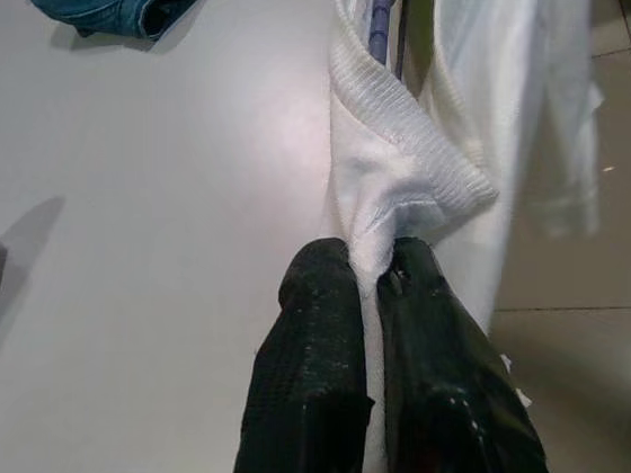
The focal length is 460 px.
- Give me the depth of the point at (x=259, y=63).
- 27.1 cm
- Tell me which of the point at (x=110, y=299) and the point at (x=160, y=97) sits nearer to the lens.
- the point at (x=110, y=299)
- Please report the distance between the lens and the point at (x=174, y=308).
- 22.2 cm
- Depth of the point at (x=117, y=10) from the viewer?
- 33.8 cm
